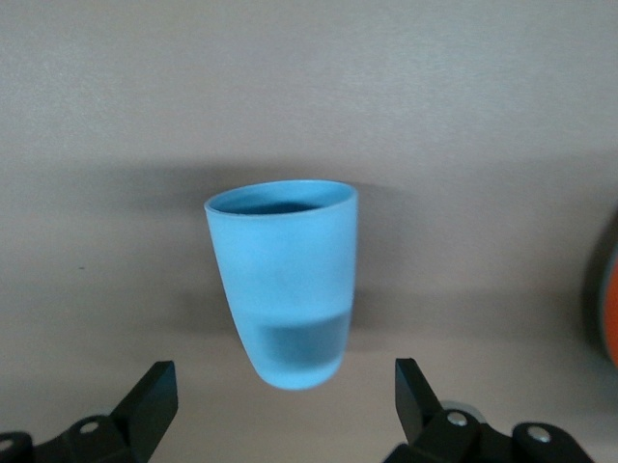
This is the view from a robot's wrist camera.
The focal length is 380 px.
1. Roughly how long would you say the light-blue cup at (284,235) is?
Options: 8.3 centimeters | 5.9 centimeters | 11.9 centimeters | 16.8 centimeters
11.9 centimeters
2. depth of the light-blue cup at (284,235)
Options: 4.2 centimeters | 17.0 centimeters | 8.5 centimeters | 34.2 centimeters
17.0 centimeters
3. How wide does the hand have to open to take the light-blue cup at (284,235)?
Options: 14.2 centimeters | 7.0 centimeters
7.0 centimeters
